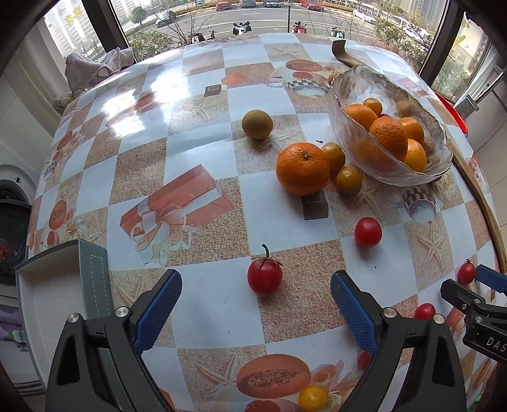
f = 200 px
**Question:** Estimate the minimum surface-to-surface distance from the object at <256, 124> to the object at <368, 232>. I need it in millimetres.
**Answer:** 99

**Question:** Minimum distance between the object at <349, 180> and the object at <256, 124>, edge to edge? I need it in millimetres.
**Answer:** 66

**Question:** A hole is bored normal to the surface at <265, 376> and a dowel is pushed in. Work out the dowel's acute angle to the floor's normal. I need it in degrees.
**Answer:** 0

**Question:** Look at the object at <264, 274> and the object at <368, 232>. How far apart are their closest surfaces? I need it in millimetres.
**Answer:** 57

